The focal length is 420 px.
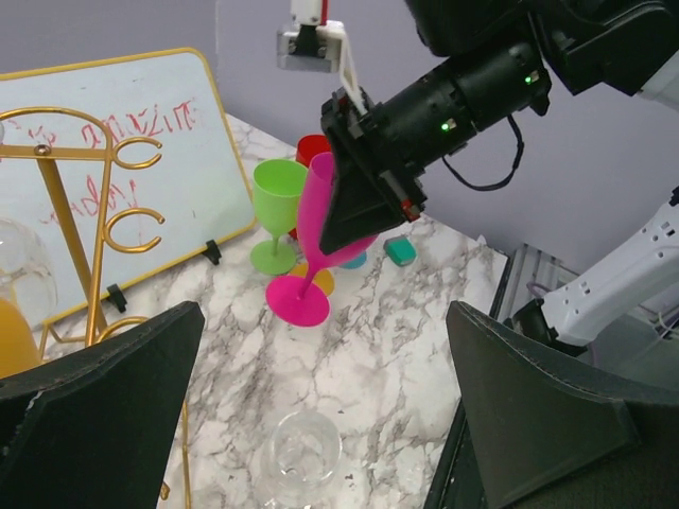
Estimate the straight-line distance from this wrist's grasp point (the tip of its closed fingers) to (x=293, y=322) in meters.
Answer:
0.296

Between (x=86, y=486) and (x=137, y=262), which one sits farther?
(x=137, y=262)

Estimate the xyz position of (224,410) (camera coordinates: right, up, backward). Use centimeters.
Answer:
(-14.7, -18.8, -51.4)

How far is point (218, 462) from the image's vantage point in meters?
0.475

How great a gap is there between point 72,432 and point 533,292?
0.803 m

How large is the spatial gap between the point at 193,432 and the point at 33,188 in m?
0.346

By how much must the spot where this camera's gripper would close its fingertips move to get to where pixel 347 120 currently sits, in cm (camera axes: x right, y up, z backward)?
(1.0, 11.3, -13.2)

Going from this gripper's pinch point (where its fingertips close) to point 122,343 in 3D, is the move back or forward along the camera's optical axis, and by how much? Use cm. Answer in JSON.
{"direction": "back", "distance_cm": 4.6}

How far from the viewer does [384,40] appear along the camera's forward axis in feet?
2.374

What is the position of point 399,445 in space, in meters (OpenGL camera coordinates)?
(0.073, -0.240, -0.533)

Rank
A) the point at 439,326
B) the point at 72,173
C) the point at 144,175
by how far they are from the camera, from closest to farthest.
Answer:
the point at 72,173
the point at 144,175
the point at 439,326

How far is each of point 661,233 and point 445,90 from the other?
0.307 meters

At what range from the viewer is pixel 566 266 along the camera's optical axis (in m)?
0.838

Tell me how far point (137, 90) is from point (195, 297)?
0.964 ft

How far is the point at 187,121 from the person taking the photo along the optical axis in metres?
0.601

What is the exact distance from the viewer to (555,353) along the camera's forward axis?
0.095 metres

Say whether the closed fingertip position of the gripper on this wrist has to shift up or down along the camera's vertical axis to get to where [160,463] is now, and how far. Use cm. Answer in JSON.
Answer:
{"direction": "down", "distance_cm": 3.9}

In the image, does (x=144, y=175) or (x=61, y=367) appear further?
(x=144, y=175)

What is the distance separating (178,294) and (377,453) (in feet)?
1.161

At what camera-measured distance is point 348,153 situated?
0.984ft

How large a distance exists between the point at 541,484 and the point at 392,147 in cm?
23.3

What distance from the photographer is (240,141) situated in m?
0.874

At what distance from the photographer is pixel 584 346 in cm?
51.6

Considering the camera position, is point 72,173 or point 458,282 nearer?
point 72,173

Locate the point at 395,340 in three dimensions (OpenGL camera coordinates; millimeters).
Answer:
(80, -124, -637)

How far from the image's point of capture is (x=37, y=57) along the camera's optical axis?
1.871 feet

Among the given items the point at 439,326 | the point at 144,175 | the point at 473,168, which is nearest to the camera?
the point at 144,175
